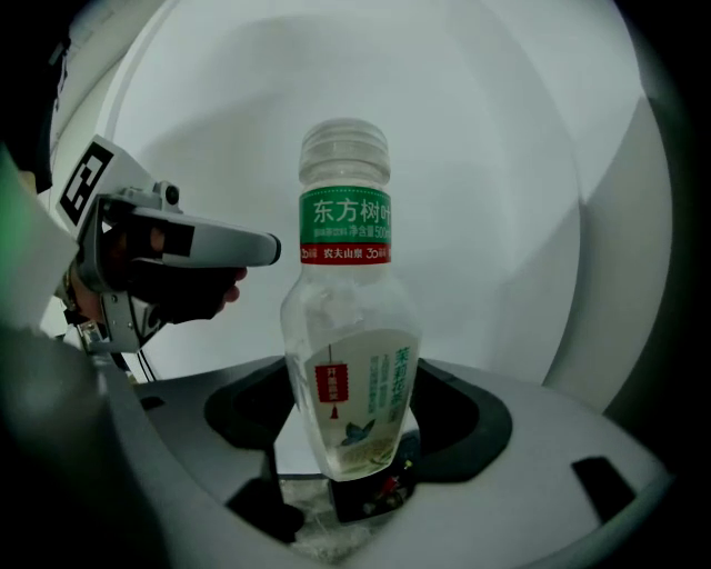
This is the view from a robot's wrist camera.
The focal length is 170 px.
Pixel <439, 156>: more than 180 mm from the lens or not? yep
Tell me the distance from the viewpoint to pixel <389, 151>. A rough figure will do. 226 mm
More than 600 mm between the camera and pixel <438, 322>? nope
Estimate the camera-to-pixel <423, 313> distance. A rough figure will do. 288 mm
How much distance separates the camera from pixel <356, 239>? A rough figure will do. 58 mm
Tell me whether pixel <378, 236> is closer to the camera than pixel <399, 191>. yep
